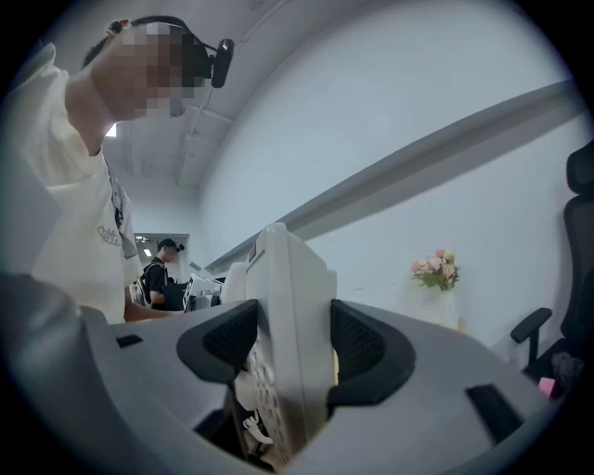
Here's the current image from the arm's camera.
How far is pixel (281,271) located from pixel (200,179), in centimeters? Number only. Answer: 352
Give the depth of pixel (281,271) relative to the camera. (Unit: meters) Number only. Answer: 0.08
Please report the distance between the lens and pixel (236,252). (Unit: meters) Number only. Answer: 1.56
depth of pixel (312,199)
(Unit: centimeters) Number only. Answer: 72
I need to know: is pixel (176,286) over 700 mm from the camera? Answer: yes
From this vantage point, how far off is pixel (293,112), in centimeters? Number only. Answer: 83
